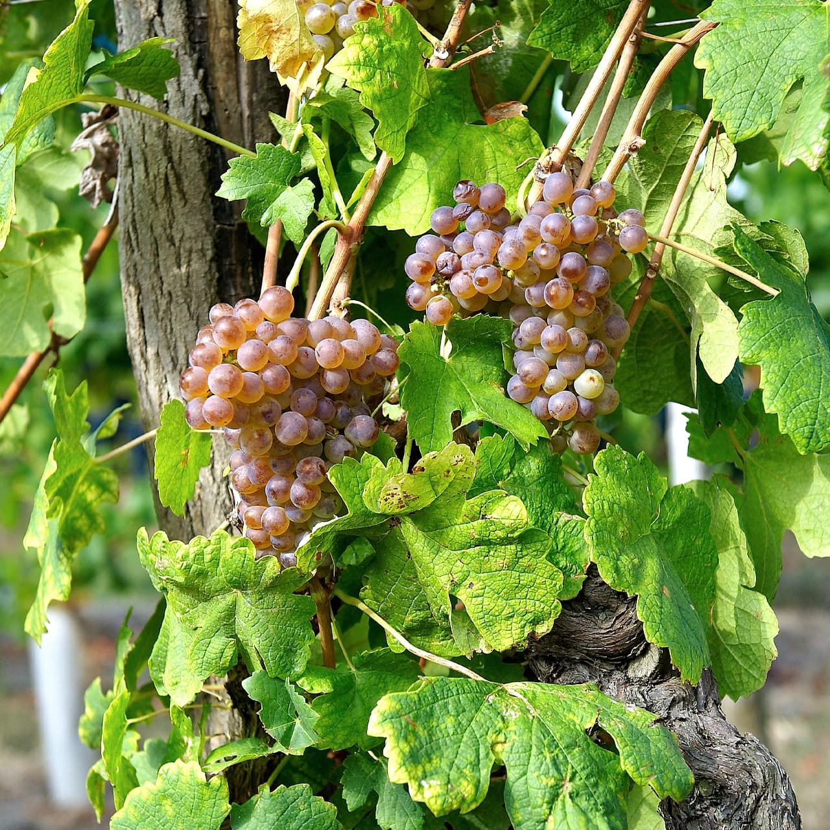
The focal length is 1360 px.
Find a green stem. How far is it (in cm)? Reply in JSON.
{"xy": [166, 119], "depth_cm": 80.6}
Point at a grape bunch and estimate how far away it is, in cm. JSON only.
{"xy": [539, 292], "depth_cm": 70.7}
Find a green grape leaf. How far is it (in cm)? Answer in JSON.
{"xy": [688, 227], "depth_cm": 76.3}
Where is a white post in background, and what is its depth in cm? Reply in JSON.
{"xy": [61, 708], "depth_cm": 292.3}
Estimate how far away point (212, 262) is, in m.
0.843
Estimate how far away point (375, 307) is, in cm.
86.7
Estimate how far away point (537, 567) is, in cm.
68.9
